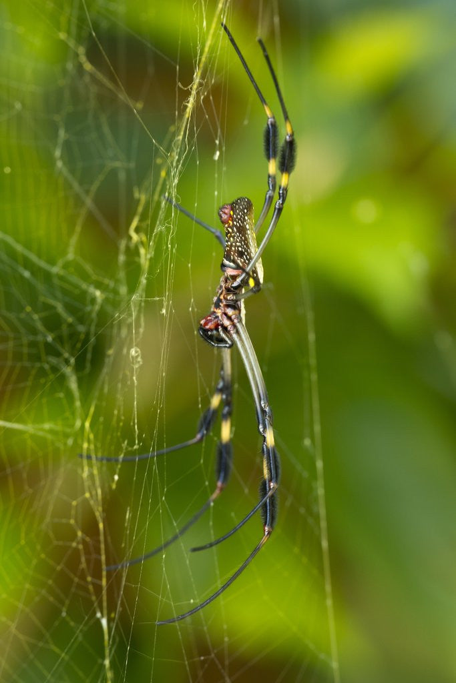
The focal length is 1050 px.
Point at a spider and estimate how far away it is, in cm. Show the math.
Location: (237, 335)
Edge pixels: (200, 609), (262, 44)
Size in pixels = √((262 − 200)² + (609 − 44)²) = 568 px
True size ≈ 10.5 cm
Depth = focal length × true size ÷ size in pixels = 1050 × 10.5 ÷ 568 = 19.4 cm
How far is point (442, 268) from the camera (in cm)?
25.3
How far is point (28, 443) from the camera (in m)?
0.239
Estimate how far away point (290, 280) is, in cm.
25.2
